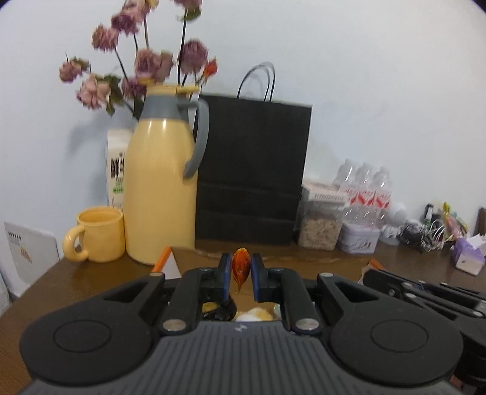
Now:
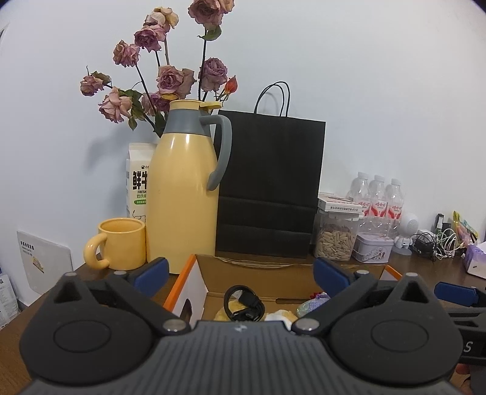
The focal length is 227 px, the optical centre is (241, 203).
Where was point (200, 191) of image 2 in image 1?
[177, 179]
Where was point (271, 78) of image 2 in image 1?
[256, 59]
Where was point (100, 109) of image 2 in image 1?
[77, 97]
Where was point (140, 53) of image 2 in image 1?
[119, 37]
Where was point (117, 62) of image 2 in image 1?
[95, 47]
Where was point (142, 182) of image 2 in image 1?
[120, 170]
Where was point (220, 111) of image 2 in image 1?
[201, 95]
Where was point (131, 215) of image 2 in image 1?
[110, 204]
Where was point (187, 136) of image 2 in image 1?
[164, 122]
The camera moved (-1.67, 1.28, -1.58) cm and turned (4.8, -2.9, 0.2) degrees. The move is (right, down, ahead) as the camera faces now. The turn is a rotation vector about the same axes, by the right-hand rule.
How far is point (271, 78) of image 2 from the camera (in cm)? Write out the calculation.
In image 1: (256, 59)
Lens distortion: too large to triangulate
Estimated depth ≈ 56.1 cm
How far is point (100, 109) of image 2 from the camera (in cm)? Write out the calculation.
In image 1: (77, 97)
Lens distortion: too large to triangulate
Estimated depth ≈ 37.2 cm
